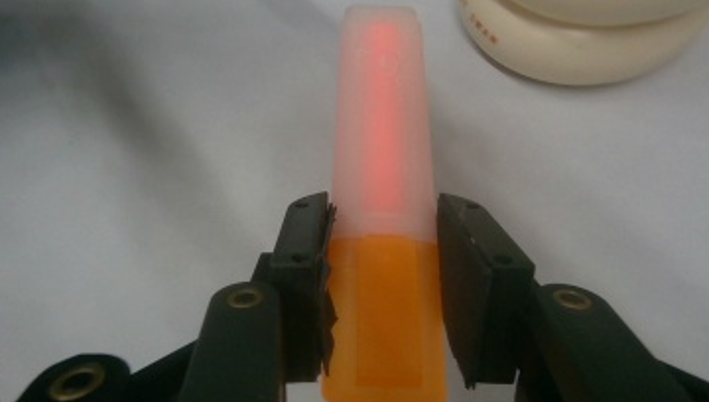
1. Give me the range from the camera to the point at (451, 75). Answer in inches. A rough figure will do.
8
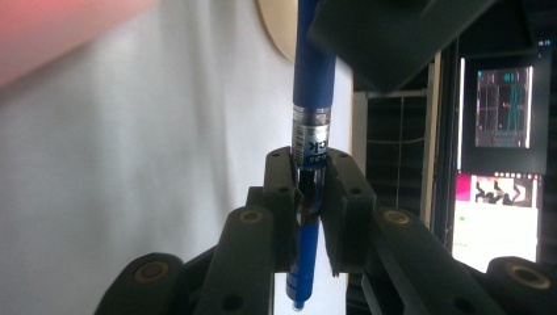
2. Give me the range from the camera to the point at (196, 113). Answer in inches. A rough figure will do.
5
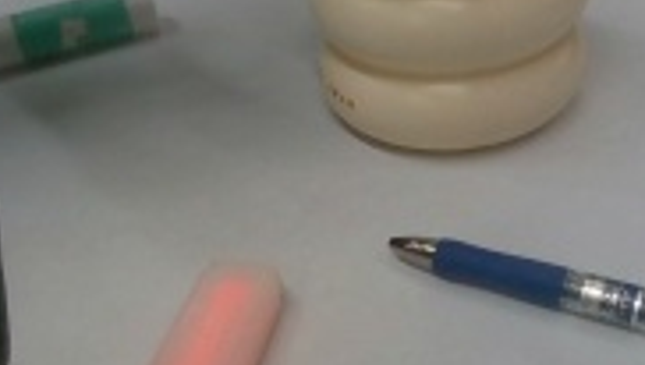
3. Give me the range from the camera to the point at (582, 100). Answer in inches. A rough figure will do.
12
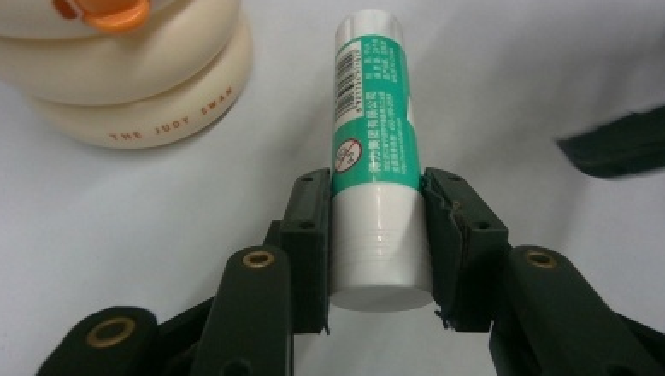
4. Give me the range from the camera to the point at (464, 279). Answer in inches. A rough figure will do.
3
